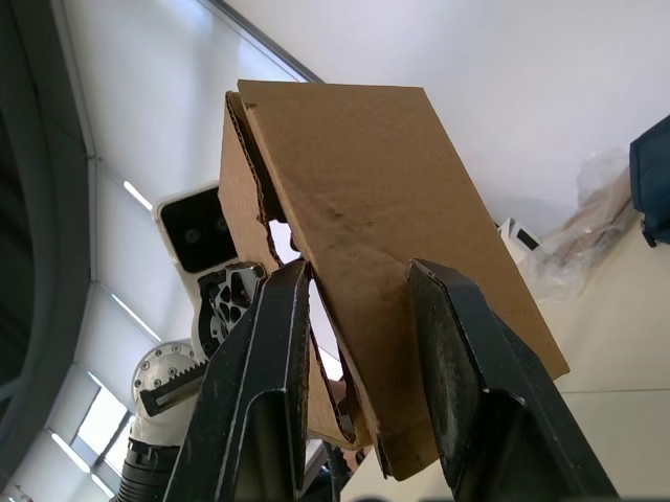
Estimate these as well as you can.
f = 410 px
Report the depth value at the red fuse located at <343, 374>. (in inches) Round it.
I don't see the red fuse anywhere in the frame.
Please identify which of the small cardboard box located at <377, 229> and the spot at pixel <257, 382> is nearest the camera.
Pretty sure it's the spot at pixel <257, 382>.
